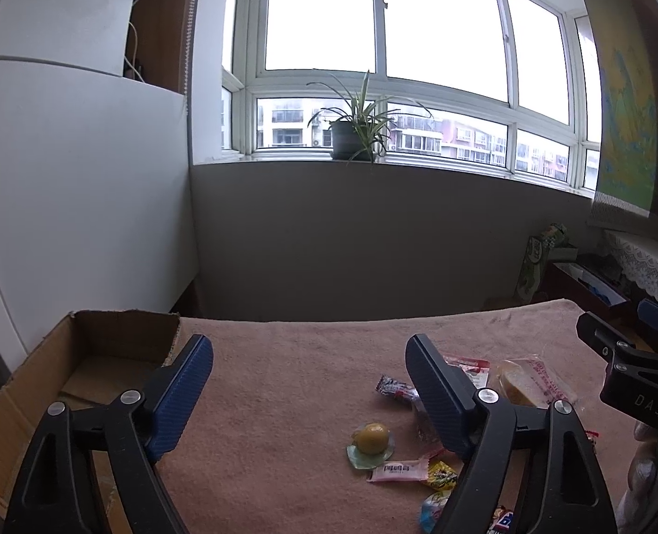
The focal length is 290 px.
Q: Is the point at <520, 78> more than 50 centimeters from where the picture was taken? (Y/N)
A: Y.
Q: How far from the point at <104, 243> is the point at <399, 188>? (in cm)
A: 71.0 centimeters.
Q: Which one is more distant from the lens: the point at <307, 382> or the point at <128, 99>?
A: The point at <128, 99>.
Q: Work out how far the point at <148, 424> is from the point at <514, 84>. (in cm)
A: 210.5 centimeters.
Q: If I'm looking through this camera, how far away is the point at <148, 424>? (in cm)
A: 6.0 centimeters.
